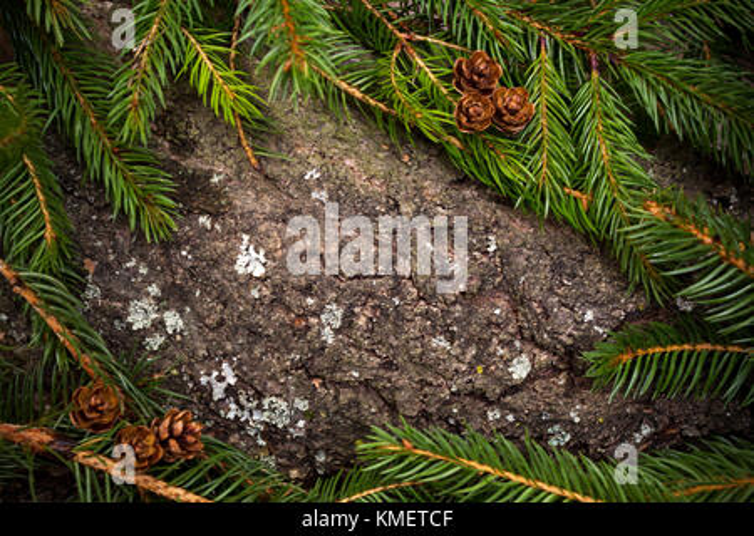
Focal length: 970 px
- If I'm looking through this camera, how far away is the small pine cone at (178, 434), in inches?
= 14.6
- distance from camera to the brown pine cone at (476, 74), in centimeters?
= 40.0
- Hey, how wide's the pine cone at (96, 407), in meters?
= 0.022
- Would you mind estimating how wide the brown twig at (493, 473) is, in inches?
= 0.1
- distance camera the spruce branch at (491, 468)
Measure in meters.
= 0.371
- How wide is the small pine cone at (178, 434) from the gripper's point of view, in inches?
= 0.8
